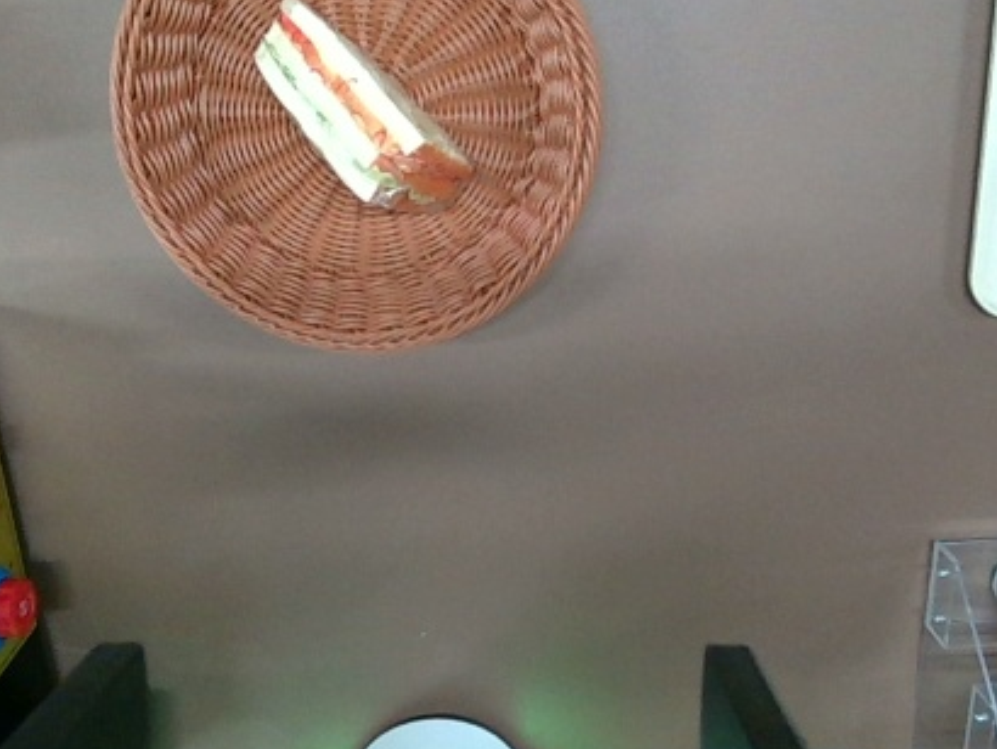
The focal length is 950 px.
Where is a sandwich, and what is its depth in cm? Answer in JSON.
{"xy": [358, 105], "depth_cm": 51.8}
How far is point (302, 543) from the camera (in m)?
0.721
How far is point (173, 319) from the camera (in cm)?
66.1
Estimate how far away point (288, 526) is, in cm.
71.6
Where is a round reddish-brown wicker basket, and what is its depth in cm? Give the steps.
Position in the image: (205, 222)
Endpoints: (113, 98), (599, 98)
Apparent size = 599 - 113 = 486 px
Real size: about 29.0 cm
Distance from the camera = focal length * real size / apparent size = 950 * 29.0 / 486 = 56.7 cm
